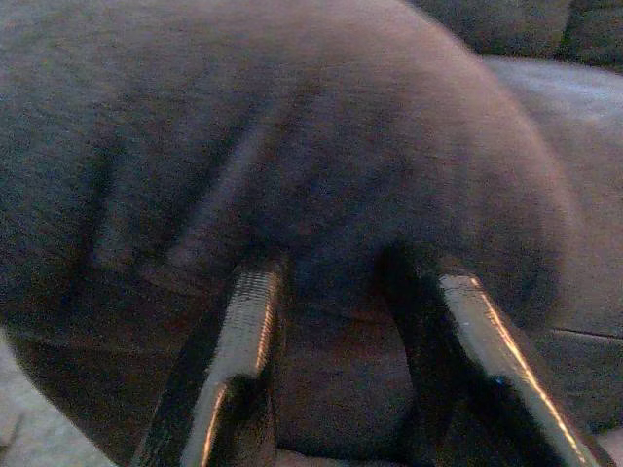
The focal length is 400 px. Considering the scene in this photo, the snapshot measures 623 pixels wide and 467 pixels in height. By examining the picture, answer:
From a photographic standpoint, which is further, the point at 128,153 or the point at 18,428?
the point at 18,428

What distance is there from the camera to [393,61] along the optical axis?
100 mm

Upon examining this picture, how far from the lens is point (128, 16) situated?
0.309 feet

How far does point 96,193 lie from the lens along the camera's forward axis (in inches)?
3.45

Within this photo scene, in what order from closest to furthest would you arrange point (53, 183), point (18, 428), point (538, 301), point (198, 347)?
point (198, 347) < point (53, 183) < point (538, 301) < point (18, 428)

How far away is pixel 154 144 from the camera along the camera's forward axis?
89 mm

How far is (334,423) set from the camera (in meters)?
0.276

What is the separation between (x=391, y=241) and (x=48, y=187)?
0.082m

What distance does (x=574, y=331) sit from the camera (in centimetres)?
25.4

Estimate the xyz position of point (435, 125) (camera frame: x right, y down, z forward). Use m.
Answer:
(0.031, -0.027, 0.102)

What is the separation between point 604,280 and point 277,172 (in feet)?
0.875

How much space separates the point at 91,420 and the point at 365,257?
0.216 meters

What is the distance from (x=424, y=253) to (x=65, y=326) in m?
0.096

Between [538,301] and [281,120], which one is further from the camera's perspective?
[538,301]

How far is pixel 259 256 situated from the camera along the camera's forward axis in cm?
9.0

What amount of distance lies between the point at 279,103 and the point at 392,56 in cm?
3.2

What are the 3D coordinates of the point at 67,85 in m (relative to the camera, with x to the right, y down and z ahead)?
(-0.056, -0.032, 0.088)

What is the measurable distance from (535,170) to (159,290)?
111 mm

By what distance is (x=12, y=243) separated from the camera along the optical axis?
8.6 centimetres

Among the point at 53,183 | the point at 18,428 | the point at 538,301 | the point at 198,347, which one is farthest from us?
the point at 18,428

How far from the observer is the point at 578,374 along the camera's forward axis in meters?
0.263

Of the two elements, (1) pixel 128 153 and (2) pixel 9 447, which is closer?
(1) pixel 128 153

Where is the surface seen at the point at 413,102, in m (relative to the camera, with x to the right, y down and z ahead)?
(0.024, -0.032, 0.100)
